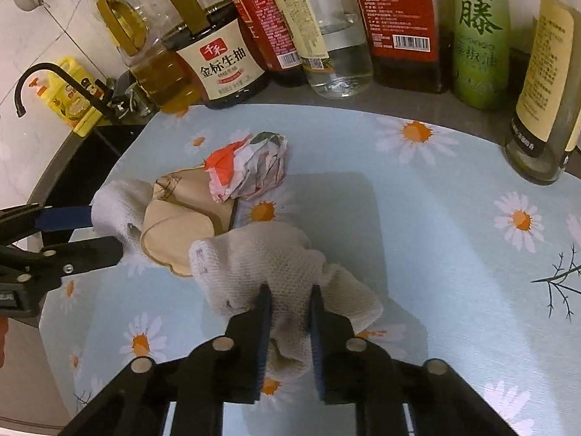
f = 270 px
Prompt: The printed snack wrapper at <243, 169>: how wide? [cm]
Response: 3.8 centimetres

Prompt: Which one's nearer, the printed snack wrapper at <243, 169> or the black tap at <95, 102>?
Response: the printed snack wrapper

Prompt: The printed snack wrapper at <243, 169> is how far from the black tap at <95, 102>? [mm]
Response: 641 millimetres

